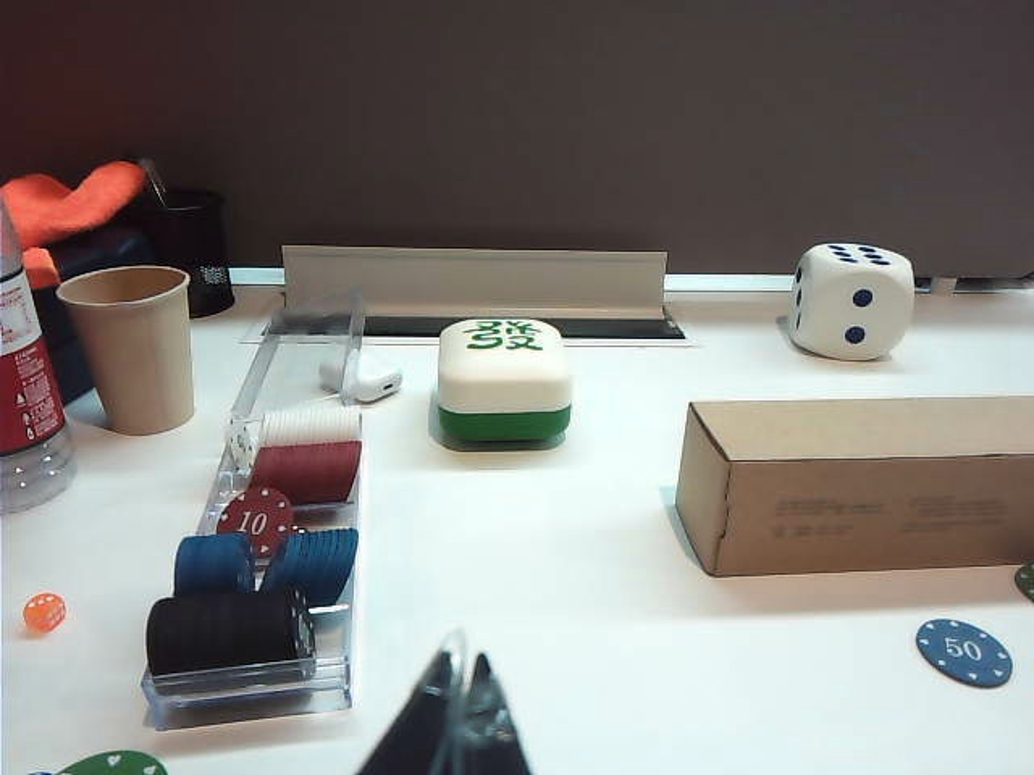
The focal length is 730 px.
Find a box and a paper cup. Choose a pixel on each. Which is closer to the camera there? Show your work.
Box: pixel (881, 483), depth ≈ 35.5 cm
Paper cup: pixel (131, 315), depth ≈ 43.6 cm
Compare the depths: 35.5 < 43.6
Closer: box
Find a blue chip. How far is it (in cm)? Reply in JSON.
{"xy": [957, 646], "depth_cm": 33.0}
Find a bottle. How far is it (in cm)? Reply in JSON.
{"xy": [37, 460], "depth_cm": 39.6}
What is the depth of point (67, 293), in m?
0.45
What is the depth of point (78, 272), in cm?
50.3
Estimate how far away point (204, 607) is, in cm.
28.3
